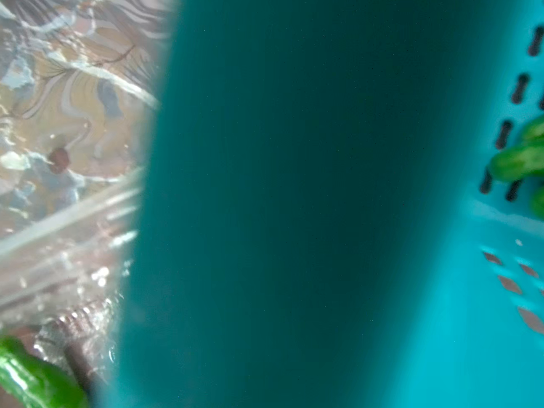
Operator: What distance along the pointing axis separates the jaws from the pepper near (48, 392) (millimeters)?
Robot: approximately 6 mm
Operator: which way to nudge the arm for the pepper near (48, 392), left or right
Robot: left
